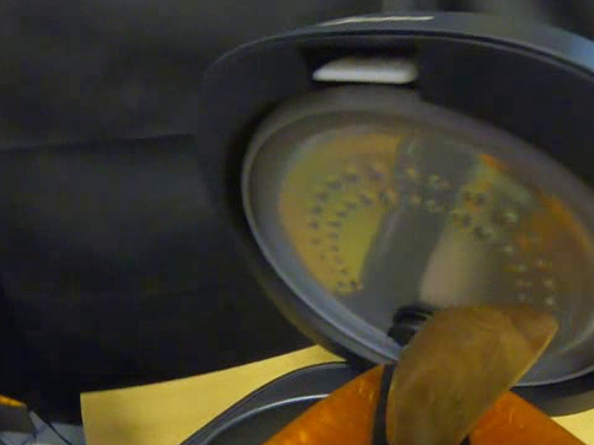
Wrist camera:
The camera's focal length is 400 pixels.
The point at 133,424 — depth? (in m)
about 0.443 m

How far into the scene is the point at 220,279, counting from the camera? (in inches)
about 36.1 in

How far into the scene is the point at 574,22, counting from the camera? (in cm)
about 46.5 cm

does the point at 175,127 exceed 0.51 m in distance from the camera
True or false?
true

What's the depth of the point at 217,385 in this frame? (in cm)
about 50.3 cm

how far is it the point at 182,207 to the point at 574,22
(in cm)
about 87.8 cm

